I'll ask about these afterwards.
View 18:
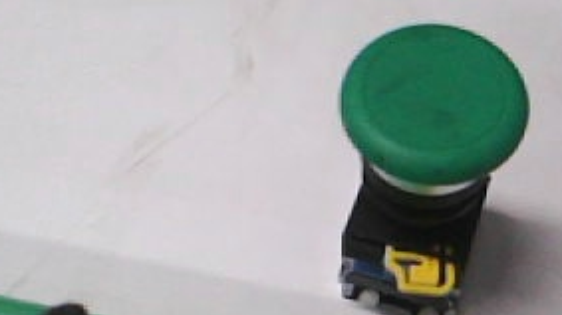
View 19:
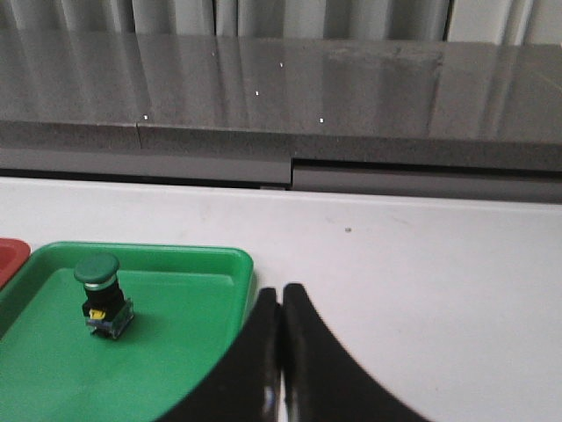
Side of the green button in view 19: left.
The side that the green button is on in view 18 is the right.
